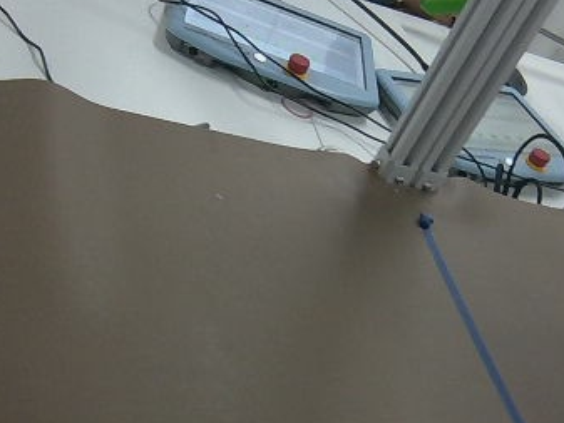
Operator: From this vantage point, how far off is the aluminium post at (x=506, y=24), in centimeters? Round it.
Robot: 65
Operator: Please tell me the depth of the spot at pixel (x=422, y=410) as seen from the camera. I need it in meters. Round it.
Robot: 0.54
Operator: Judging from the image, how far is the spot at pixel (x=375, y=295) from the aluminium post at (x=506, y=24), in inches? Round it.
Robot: 10
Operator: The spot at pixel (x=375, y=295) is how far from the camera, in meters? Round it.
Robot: 0.62
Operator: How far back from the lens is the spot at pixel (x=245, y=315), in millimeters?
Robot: 547
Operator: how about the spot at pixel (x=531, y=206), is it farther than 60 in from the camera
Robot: No.
